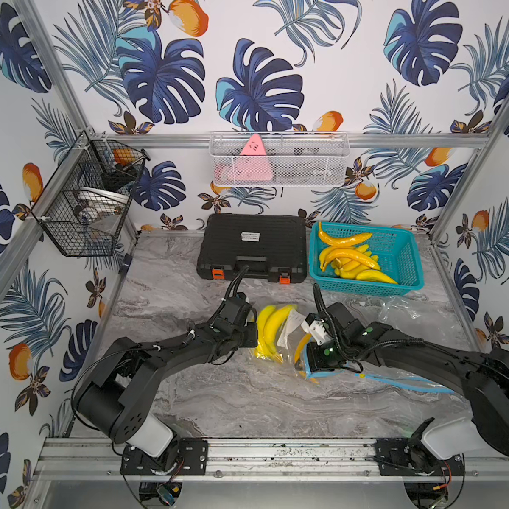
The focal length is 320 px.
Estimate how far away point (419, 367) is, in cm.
54.4
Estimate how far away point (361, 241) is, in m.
1.13
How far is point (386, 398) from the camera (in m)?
0.86
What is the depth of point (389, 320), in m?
0.93
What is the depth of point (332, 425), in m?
0.81
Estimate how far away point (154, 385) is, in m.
0.47
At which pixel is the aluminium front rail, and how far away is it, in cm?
(318, 462), 76.1 cm
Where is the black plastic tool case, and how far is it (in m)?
(250, 247), 1.103 m
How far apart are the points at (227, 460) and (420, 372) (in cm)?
51.2
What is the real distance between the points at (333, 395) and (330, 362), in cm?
16.9
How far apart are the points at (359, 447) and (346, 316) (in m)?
0.35
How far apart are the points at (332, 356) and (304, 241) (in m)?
0.51
